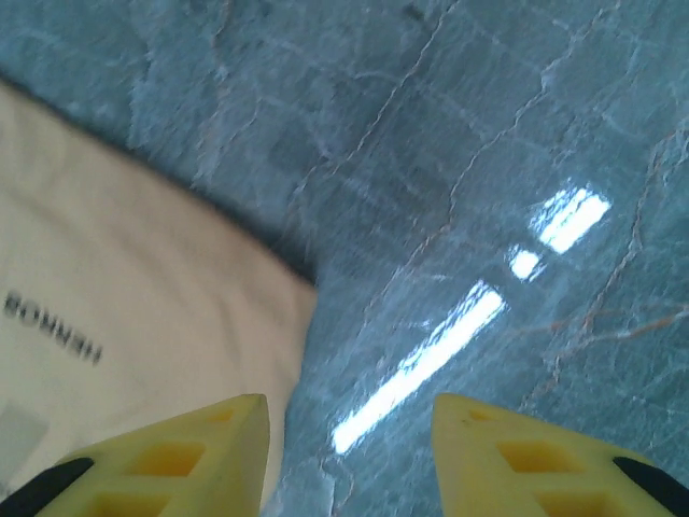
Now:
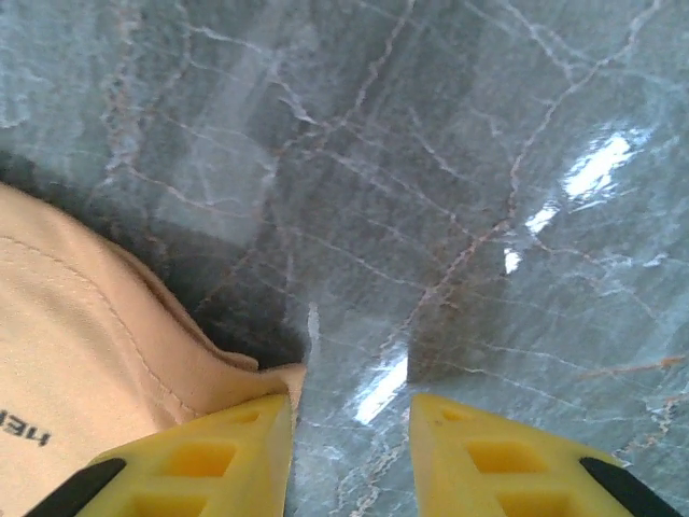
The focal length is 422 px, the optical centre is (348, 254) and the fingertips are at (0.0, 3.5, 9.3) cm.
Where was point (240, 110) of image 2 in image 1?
[285, 147]
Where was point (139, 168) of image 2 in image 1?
[214, 179]
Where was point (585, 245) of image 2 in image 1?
[497, 242]
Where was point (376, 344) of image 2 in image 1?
[361, 307]
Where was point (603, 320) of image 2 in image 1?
[511, 295]
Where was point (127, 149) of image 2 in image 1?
[208, 166]
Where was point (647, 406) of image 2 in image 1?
[543, 359]
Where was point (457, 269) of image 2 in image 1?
[417, 255]
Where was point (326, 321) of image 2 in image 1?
[328, 289]
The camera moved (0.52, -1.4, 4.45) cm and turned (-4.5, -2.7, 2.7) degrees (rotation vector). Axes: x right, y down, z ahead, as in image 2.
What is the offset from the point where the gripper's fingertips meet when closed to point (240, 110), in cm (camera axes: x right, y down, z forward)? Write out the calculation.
Same point in image 1: (285, 147)
Lens distortion: small
Without the rotation = (285, 147) rotated by (4.5, 2.7, -2.7) degrees = (298, 114)
Parallax in x = 298 - 240 = 58 px
Pixels from centre = 298 - 348 = -50 px
Depth = (focal length * move right - pixels from centre * move ahead) / parallax = (422 * 0.52 - (-50) * 4.45) / 58 = (219.44 - (-222.5)) / 58 = 441.94 / 58 = 7.6 cm
Right of the camera = (x - centre x) * depth / focal length = (240 - 348) * 7.6 / 422 = -1.9 cm
Down from the camera = (y - centre y) * depth / focal length = (110 - 254) * 7.6 / 422 = -2.6 cm
From the fingertips = (right, down, depth) - fingertips = (-1.9, -2.6, 7.6) - (0.0, 3.5, 9.3) = (-1.9, -6.1, -1.7) cm
If I closed now, would that point be between the fingertips? no
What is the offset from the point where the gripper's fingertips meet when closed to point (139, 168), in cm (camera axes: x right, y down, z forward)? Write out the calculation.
Same point in image 1: (214, 179)
Lens distortion: small
Without the rotation = (214, 179) rotated by (4.5, 2.7, -2.7) degrees = (229, 152)
Parallax in x = 229 - 139 = 90 px
Pixels from centre = 229 - 348 = -119 px
Depth = (focal length * move right - pixels from centre * move ahead) / parallax = (422 * 0.52 - (-119) * 4.45) / 90 = (219.44 - (-529.55)) / 90 = 748.99 / 90 = 8.3 cm
Right of the camera = (x - centre x) * depth / focal length = (139 - 348) * 8.3 / 422 = -4.1 cm
Down from the camera = (y - centre y) * depth / focal length = (168 - 254) * 8.3 / 422 = -1.7 cm
From the fingertips = (right, down, depth) - fingertips = (-4.1, -1.7, 8.3) - (0.0, 3.5, 9.3) = (-4.1, -5.2, -1.0) cm
If I closed now, would that point be between the fingertips? no
